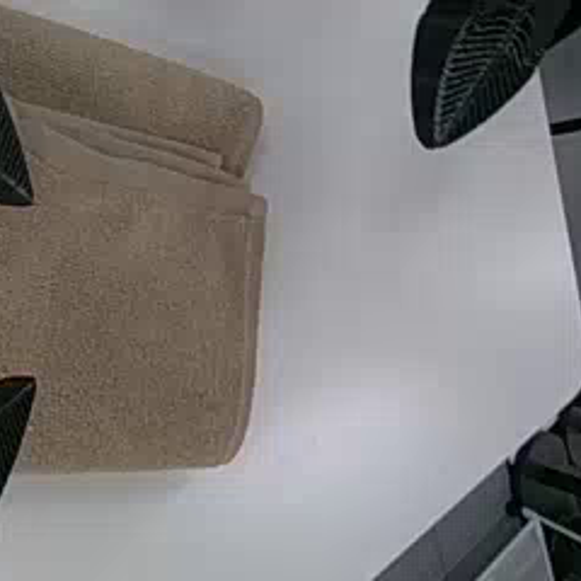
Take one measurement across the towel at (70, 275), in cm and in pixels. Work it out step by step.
Actual span ≈ 18.8 cm
Edges: (58, 469), (83, 93)
Span in pixels = sqrt((83 - 58)^2 + (469 - 93)^2) = 377 px
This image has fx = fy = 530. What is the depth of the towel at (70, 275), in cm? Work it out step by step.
Depth = focal length * actual span / span in pixels = 530 * 18.8 / 377 = 26.4 cm
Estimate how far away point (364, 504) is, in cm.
39.9
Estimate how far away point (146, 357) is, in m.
0.267
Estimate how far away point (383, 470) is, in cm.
40.8
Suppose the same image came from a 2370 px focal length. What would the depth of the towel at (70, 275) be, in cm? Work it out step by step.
Depth = focal length * actual span / span in pixels = 2370 * 18.8 / 377 = 118.2 cm
